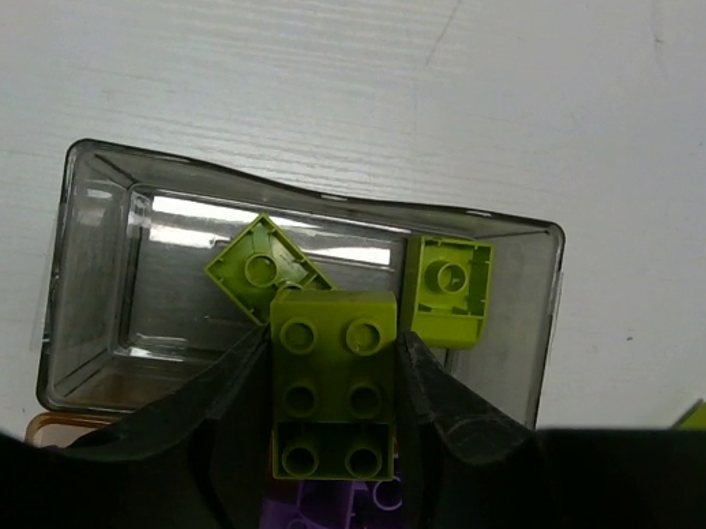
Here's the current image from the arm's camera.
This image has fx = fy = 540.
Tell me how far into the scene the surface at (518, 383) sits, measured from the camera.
Roughly 18.8cm
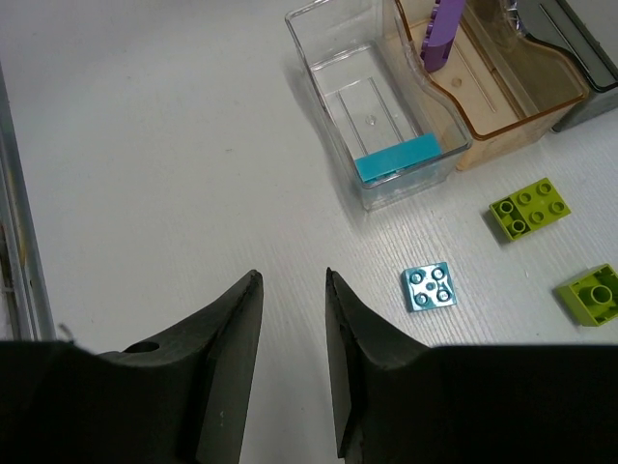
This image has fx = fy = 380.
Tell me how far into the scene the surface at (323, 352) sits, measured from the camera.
Roughly 29.3cm
